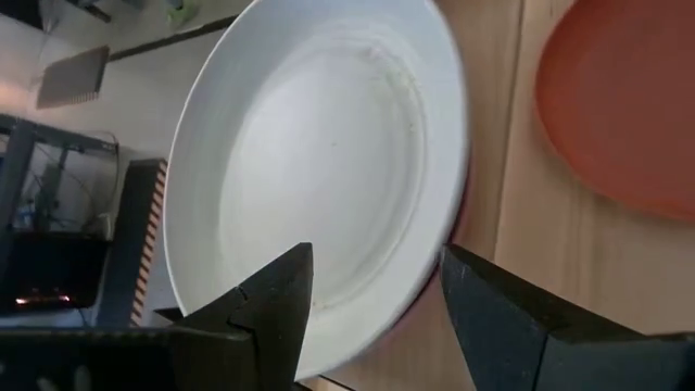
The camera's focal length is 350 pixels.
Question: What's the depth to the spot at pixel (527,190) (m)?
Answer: 0.291 m

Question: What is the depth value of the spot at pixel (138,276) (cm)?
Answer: 204.1 cm

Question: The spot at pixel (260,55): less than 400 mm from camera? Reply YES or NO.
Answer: YES

